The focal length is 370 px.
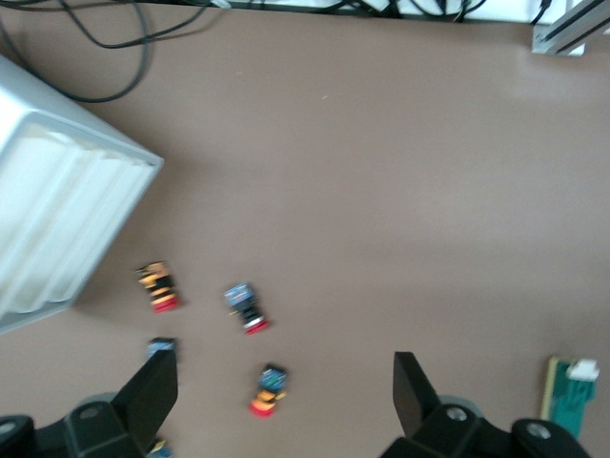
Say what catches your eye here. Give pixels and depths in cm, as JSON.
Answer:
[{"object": "load switch", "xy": [572, 390], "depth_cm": 56.3}]

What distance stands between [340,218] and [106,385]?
18.51 inches

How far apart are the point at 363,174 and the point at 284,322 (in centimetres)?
27.0

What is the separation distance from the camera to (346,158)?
58.6cm

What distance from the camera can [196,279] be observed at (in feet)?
1.946

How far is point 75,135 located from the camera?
0.362 meters

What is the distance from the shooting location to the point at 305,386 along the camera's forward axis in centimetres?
60.2

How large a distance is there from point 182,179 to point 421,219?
387 millimetres

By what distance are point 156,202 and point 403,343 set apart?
457 millimetres

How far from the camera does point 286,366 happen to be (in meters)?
0.600

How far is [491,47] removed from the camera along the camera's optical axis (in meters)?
0.580

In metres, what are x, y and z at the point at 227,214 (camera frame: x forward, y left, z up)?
(0.589, 0.128, 0.030)

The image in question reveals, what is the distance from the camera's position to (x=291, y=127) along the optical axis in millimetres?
583

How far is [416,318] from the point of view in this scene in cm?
59.9

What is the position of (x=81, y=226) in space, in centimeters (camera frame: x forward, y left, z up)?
(49.3, 30.5, 0.9)
